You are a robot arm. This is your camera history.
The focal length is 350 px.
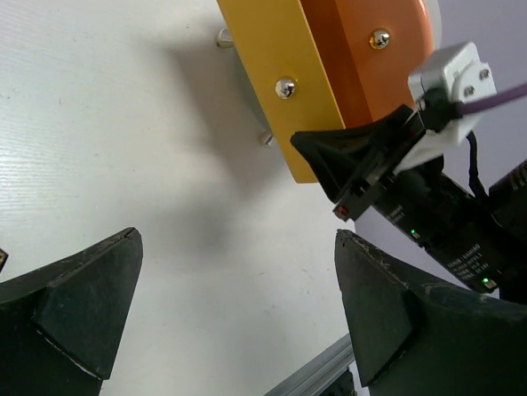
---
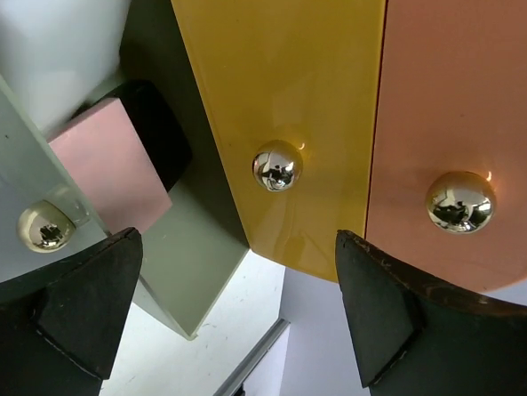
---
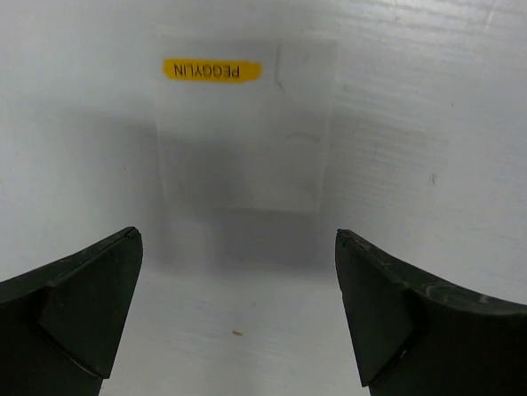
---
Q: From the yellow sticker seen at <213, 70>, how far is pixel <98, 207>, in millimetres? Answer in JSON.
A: {"value_mm": 102}
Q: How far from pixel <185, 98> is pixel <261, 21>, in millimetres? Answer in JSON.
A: {"value_mm": 46}
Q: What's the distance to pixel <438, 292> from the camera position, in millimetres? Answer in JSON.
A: {"value_mm": 81}
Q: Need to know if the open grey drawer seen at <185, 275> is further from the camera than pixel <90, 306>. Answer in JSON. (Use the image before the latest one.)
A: {"value": true}
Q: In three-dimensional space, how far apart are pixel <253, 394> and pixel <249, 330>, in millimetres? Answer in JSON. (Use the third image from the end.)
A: {"value_mm": 78}
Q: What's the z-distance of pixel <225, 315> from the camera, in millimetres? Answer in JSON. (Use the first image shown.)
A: {"value_mm": 422}
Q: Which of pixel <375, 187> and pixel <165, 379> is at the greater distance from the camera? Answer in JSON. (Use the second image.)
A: {"value": "pixel <165, 379>"}
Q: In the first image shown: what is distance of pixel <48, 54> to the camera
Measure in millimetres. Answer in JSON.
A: {"value_mm": 293}
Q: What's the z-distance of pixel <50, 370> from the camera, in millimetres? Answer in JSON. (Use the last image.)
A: {"value_mm": 82}
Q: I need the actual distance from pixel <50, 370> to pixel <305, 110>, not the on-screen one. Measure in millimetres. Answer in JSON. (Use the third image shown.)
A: {"value_mm": 128}
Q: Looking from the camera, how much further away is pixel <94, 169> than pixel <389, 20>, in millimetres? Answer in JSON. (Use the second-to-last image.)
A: {"value_mm": 64}
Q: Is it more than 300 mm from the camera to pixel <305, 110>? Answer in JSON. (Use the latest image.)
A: {"value": false}
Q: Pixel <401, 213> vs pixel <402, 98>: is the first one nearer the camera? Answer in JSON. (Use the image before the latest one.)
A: {"value": false}
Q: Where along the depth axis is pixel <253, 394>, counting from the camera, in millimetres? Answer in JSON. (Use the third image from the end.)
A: {"value_mm": 443}
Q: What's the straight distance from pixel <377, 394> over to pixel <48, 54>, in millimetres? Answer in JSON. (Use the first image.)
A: {"value_mm": 344}
